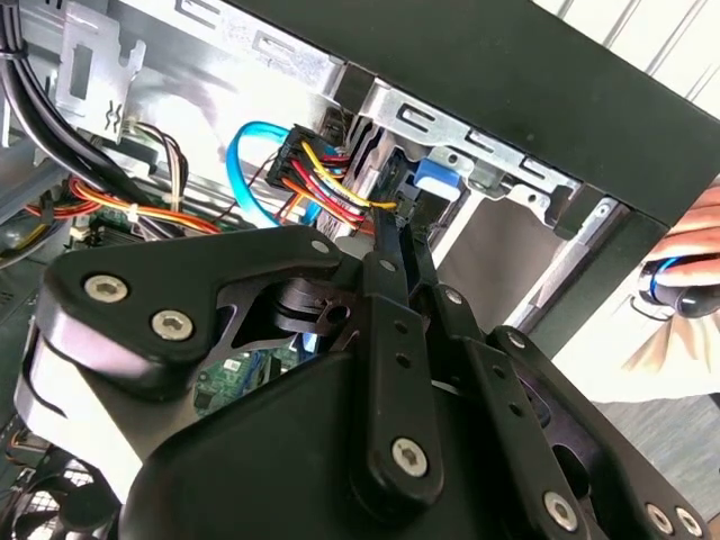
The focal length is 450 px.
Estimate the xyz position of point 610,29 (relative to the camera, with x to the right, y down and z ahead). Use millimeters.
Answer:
(167, -157, 291)

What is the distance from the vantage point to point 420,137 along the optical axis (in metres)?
0.14

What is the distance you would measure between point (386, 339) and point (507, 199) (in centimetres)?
20.0

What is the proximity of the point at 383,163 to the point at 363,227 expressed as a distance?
0.03m

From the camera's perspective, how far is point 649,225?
0.16 meters

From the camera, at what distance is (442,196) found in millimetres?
163

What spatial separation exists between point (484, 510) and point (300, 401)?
3.4 centimetres

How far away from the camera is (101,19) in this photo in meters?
0.21

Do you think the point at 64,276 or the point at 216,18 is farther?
the point at 216,18

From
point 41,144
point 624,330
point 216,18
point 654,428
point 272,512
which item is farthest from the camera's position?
point 654,428

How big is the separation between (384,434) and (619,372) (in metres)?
0.50

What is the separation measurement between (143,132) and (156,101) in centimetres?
4.2

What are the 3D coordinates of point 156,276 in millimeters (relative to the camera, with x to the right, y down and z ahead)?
(-35, 2, 77)

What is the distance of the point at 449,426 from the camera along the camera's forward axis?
82 mm

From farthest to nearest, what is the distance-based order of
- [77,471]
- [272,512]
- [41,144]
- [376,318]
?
[77,471] > [41,144] > [376,318] > [272,512]

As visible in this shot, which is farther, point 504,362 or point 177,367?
point 504,362

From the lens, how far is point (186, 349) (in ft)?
0.22

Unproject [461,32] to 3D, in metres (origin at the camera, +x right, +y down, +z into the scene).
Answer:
(0.029, -0.066, 0.124)

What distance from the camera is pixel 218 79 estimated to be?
28.7 cm

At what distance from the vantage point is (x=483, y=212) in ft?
0.94

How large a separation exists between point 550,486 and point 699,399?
221.0 cm

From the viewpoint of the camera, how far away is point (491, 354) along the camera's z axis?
0.10 metres

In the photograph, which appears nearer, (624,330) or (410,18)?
(410,18)
